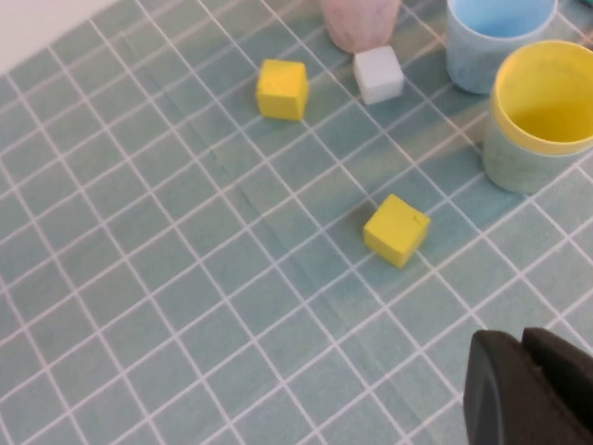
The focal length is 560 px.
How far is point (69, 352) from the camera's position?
17.67 inches

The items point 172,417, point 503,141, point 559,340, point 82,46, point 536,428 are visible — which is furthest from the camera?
point 82,46

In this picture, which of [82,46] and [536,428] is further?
[82,46]

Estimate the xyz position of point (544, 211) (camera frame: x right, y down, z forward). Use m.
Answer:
(0.193, -0.014, 0.445)

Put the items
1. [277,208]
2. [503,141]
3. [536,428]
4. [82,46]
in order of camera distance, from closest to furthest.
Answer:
[536,428] < [503,141] < [277,208] < [82,46]

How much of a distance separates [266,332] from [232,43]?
0.285 m

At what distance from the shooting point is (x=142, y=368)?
1.433ft

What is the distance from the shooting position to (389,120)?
1.617 ft

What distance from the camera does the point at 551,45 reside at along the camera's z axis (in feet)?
1.241

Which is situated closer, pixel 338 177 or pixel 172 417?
pixel 172 417

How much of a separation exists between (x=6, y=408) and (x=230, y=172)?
25.6 cm

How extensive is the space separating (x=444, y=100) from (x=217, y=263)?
0.242 metres

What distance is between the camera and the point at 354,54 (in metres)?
0.525

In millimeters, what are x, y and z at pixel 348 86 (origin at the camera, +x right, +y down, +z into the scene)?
(46, -130, 512)

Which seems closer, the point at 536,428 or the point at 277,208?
the point at 536,428

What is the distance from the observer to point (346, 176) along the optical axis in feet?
1.566

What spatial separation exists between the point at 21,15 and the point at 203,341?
354mm

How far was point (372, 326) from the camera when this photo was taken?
1.401 ft

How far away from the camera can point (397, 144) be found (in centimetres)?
48.3

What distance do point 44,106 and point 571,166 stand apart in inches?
18.71

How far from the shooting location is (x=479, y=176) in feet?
1.519

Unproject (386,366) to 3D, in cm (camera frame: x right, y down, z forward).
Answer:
(6.5, 10.0, 41.5)

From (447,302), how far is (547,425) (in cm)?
35.7
